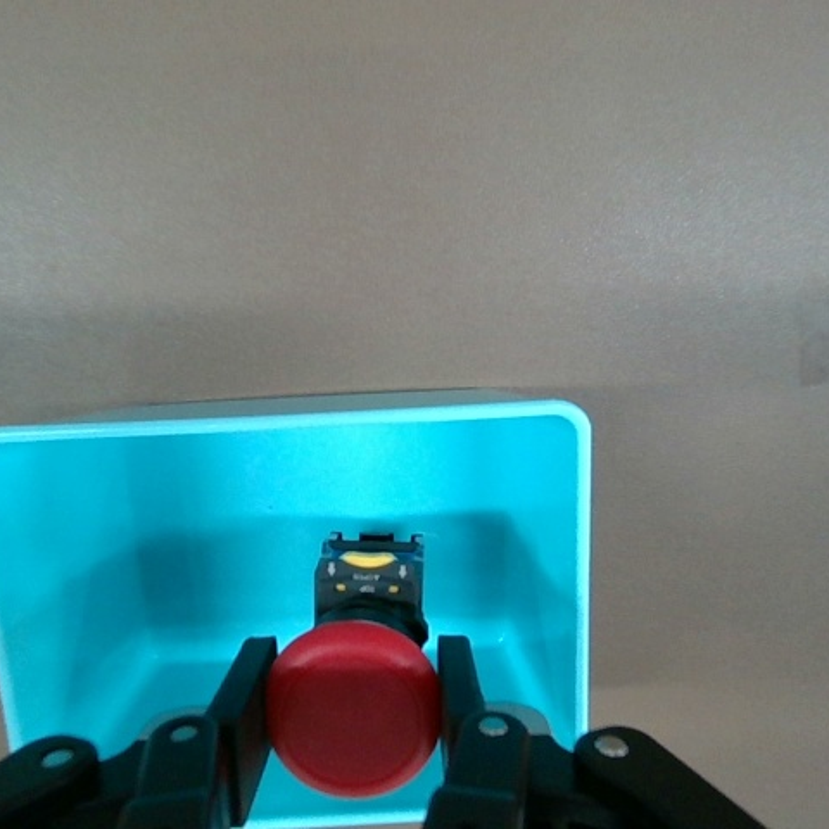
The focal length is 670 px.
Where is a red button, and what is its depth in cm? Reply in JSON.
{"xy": [353, 691], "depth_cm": 14.0}
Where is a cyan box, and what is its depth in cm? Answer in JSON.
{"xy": [145, 536], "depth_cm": 22.7}
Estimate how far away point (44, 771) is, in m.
0.103
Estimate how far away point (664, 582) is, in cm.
23.6
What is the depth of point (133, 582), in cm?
22.5
